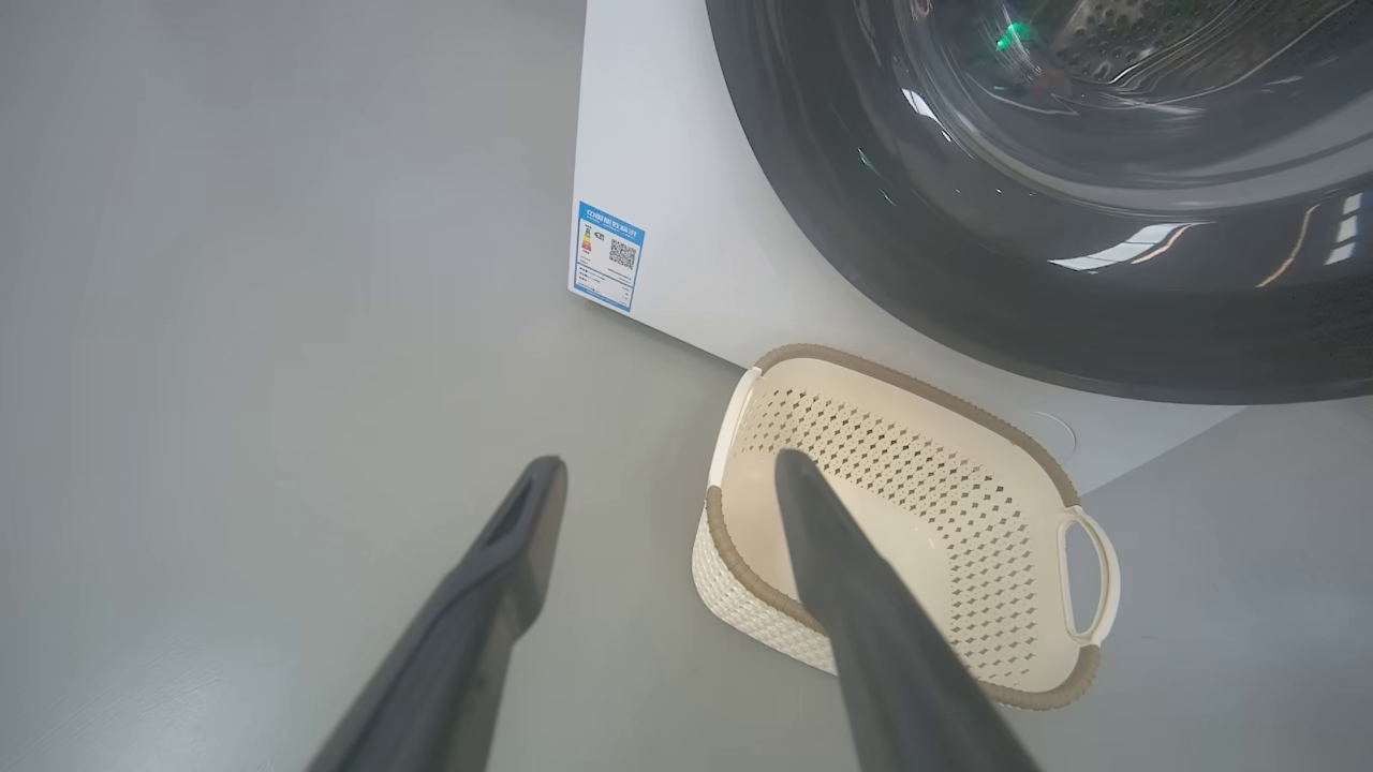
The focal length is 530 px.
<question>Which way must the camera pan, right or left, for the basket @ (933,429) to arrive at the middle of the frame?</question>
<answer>Right.</answer>
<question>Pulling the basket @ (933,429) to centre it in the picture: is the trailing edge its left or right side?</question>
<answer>Right.</answer>
